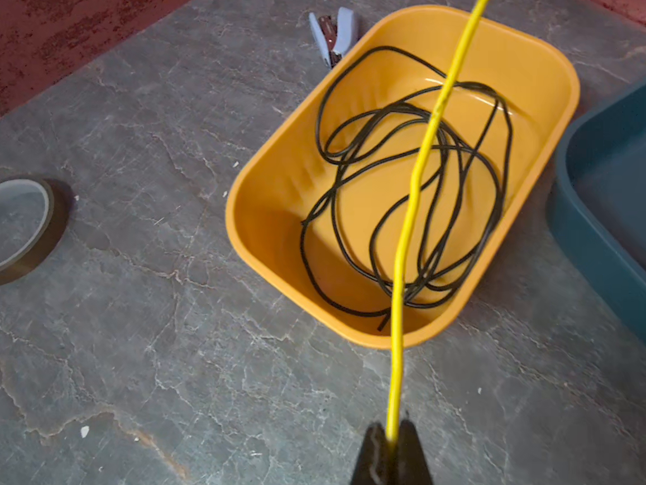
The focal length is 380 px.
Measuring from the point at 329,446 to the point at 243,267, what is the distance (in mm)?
138

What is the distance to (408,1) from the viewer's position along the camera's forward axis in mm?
401

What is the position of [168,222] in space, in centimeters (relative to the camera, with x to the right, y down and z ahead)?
(-12.6, -1.7, 34.4)

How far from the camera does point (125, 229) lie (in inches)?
13.77

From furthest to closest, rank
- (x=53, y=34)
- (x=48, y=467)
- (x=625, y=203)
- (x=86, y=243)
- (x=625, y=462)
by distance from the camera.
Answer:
(x=53, y=34)
(x=86, y=243)
(x=48, y=467)
(x=625, y=203)
(x=625, y=462)

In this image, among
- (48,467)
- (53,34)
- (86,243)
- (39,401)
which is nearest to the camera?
(48,467)

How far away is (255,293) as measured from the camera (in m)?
0.297

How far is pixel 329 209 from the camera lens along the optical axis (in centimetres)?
30.8

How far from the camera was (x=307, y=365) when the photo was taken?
26.5cm

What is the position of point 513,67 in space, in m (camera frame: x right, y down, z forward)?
(0.152, -0.131, 0.276)

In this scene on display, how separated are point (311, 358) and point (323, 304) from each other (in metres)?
0.035

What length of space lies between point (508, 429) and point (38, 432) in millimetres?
312

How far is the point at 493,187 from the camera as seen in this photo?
279 millimetres

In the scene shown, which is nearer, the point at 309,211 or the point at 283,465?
the point at 283,465

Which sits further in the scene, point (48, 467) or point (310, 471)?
point (48, 467)

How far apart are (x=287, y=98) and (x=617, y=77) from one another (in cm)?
30.9

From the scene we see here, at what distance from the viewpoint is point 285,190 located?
29.5cm

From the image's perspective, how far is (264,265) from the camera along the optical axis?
0.750 feet

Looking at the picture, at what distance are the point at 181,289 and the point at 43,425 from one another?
0.117 m

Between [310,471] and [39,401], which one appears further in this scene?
[39,401]

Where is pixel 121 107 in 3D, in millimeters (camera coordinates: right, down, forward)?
(-199, -129, 418)

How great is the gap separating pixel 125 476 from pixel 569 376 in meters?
0.289

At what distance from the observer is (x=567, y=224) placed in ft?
0.721
